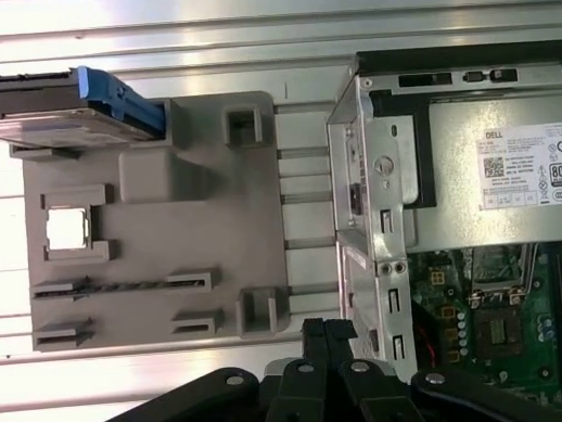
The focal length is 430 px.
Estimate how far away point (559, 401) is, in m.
0.359
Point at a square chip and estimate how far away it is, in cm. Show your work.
Pixel: (497, 325)
Edge pixels: (496, 308), (500, 356)
Apparent size = sqrt((500 - 496)**2 + (356 - 308)**2) = 48 px
Physical size ~ 4.1 cm
Depth = focal length * physical size / apparent size = 430 * 4.1 / 48 = 36.7 cm
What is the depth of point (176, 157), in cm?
24.4
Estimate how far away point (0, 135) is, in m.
0.265
